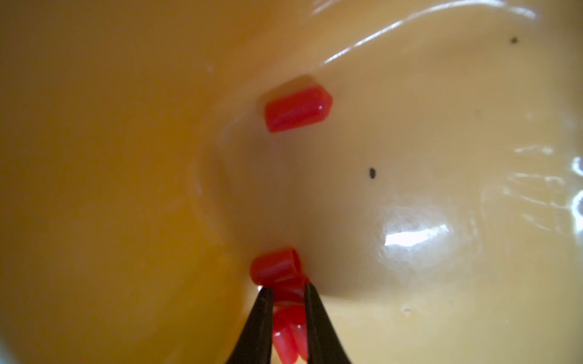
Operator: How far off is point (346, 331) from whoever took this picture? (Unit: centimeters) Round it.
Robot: 9 centimeters
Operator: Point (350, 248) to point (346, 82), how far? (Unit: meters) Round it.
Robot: 0.06 meters
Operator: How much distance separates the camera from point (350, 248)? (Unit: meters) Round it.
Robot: 0.08 meters
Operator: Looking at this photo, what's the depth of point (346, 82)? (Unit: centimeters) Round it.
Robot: 7 centimeters
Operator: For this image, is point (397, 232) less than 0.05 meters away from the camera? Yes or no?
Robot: no
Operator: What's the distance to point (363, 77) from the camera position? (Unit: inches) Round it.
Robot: 3 inches
